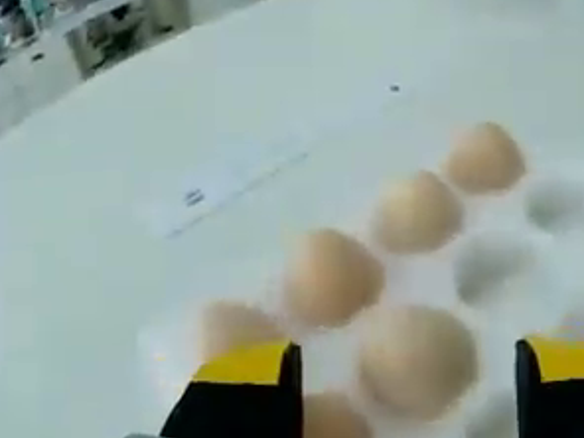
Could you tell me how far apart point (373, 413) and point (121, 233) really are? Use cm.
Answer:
The distance is about 25.4 centimetres.
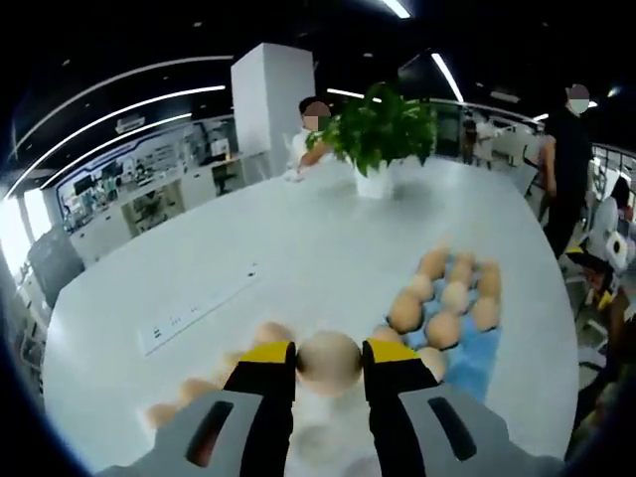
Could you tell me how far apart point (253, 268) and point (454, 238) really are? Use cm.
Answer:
The distance is about 42.6 centimetres.
